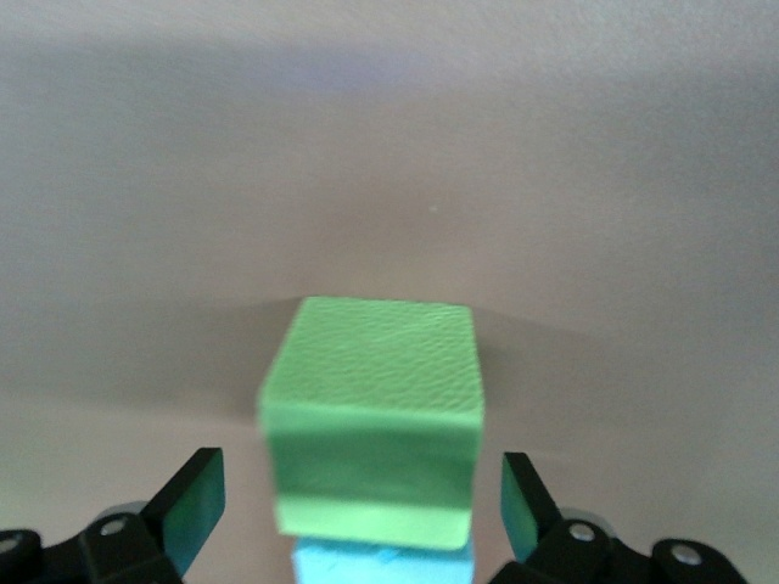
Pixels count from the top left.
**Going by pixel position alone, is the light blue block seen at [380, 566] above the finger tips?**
No

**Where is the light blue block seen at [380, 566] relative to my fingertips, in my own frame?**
Right by 0.6 cm / down by 2.5 cm / back by 1.4 cm

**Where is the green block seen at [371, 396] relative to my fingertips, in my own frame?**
Right by 0.5 cm / up by 4.0 cm / back by 3.7 cm

